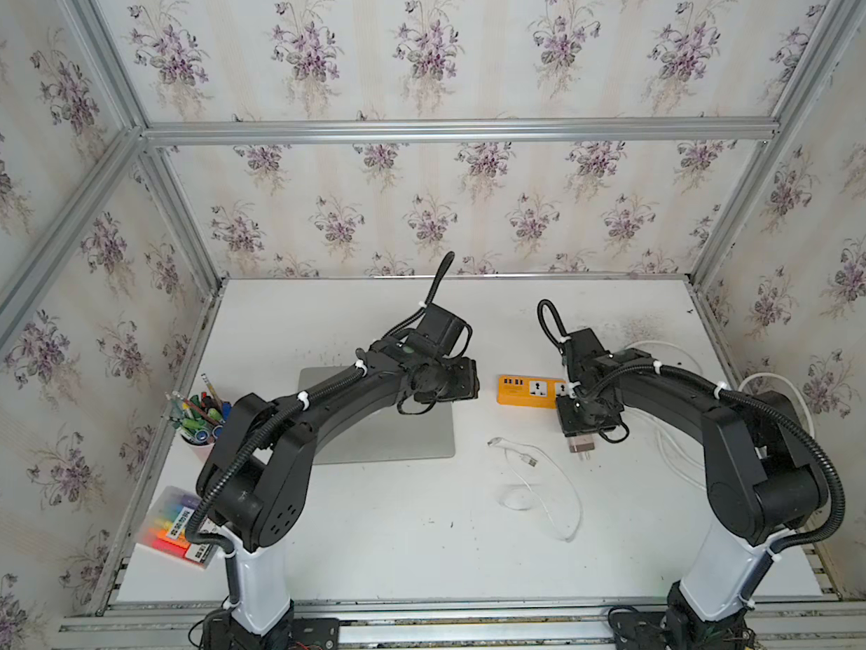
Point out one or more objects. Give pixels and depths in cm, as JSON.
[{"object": "silver closed laptop", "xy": [429, 435], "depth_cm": 95.7}, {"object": "aluminium front rail", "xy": [382, 642], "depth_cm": 75.4}, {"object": "pink pen cup", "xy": [200, 418], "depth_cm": 86.8}]
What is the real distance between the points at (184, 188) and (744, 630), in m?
1.26
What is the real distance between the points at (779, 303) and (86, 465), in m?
1.28
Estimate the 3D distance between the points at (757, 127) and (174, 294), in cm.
121.4
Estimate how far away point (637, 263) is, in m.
1.25
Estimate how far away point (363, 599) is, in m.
0.79
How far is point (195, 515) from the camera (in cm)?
42.6
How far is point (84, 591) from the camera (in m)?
0.81
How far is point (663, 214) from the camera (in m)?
1.15
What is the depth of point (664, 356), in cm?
108.7
